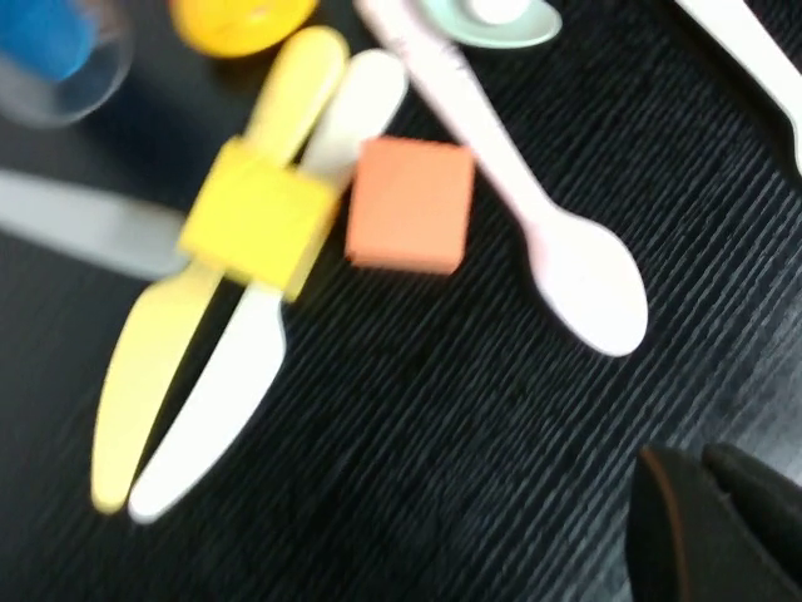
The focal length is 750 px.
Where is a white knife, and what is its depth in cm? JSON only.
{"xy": [243, 337], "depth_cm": 27.5}
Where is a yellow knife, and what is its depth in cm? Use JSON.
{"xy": [188, 302], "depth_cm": 28.0}
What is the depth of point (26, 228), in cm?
28.4
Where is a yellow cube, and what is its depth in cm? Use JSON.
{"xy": [260, 216], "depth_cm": 24.9}
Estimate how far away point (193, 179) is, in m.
0.284
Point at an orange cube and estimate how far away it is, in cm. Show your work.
Position in the image: (410, 205)
Endpoints: (350, 199), (469, 211)
Apparent size = sqrt((469 - 350)**2 + (211 - 199)**2) = 120 px
Real size ~ 3.9 cm
Distance = focal length * real size / apparent size = 750 * 3.9 / 120 = 24.4 cm
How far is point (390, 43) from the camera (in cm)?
27.8
